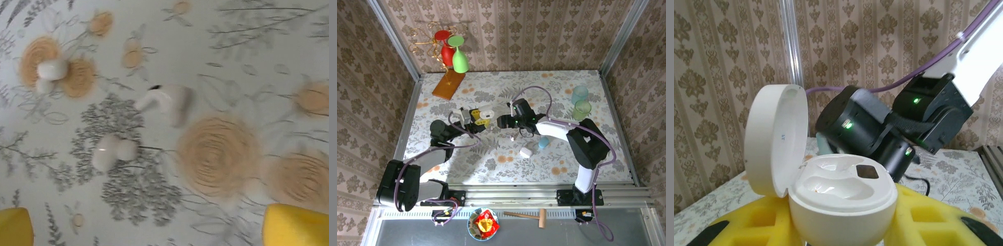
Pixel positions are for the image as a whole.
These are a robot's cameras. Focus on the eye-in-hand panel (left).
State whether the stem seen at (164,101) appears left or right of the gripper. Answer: right
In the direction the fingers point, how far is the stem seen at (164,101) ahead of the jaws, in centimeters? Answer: 8.6 centimeters
